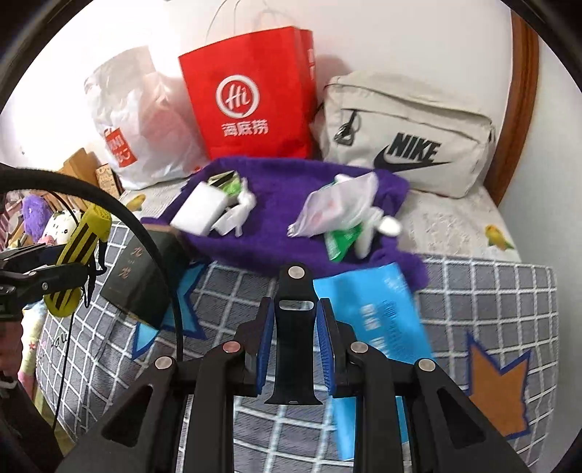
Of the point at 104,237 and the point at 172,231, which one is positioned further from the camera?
the point at 172,231

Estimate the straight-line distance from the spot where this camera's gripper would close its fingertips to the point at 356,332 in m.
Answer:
0.060

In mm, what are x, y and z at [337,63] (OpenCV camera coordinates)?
(87, -388, 349)

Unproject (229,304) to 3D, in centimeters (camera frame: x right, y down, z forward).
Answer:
(-7.7, 6.6, 24.9)

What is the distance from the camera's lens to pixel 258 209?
0.345 m

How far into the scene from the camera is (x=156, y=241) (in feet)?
0.786

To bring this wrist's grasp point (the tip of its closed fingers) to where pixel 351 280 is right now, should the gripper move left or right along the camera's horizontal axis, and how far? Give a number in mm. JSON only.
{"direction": "right", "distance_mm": 47}

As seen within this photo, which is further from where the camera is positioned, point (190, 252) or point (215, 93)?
point (215, 93)

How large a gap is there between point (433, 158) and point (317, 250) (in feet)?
0.835

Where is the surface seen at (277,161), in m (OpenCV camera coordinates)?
(-0.033, -0.155, 0.383)

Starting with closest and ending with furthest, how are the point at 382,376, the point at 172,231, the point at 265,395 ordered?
the point at 382,376 → the point at 265,395 → the point at 172,231

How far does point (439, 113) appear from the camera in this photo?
0.273 metres

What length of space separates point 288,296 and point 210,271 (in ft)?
0.603

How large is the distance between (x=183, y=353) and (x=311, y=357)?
0.566ft

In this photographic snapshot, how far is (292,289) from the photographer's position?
0.435ft

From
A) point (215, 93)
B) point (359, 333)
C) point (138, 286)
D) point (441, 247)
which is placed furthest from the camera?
point (215, 93)

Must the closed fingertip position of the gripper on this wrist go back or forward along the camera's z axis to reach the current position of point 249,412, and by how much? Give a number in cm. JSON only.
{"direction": "forward", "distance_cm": 3.7}

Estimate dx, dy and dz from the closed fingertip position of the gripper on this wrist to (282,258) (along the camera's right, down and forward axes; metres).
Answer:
(-0.016, -0.024, 0.112)

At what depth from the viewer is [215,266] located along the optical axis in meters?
0.283

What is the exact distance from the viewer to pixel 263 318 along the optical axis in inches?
4.01

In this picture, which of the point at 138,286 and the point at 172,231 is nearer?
the point at 138,286

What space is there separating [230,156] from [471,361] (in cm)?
51.0

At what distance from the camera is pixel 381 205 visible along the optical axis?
294 mm

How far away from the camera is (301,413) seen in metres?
0.165

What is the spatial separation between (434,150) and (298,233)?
26.9 cm

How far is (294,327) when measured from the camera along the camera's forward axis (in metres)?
0.122

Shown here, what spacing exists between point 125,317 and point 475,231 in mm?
558
